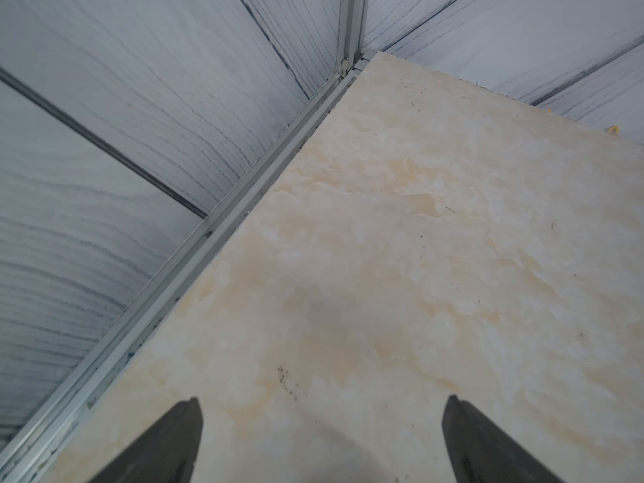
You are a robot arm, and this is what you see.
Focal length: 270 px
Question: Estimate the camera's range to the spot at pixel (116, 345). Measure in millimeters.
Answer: The spot at pixel (116, 345) sits about 228 mm away.

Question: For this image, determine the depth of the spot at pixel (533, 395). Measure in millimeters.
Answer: The spot at pixel (533, 395) sits about 212 mm away.

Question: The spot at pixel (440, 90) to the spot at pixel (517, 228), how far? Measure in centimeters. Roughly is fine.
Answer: Roughly 21 cm in a straight line.

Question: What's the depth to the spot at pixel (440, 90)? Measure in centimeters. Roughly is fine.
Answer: It's 39 cm away.

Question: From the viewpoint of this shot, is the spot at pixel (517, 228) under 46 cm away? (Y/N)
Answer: Y

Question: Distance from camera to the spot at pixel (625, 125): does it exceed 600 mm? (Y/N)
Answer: N

